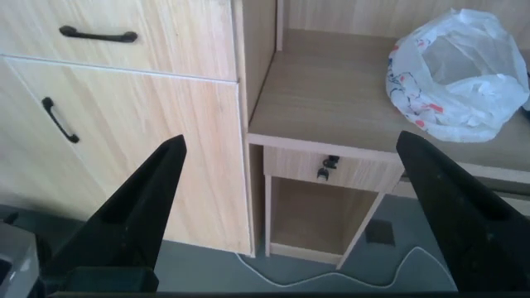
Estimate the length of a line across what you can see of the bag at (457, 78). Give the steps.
True span ≈ 27.9 cm
Edge pixels: (425, 25), (493, 138)
Apparent span = sqrt((493 - 425)^2 + (138 - 25)^2) = 132 px
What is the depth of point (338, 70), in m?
0.65
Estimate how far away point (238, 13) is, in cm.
36.9
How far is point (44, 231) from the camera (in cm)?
107.8
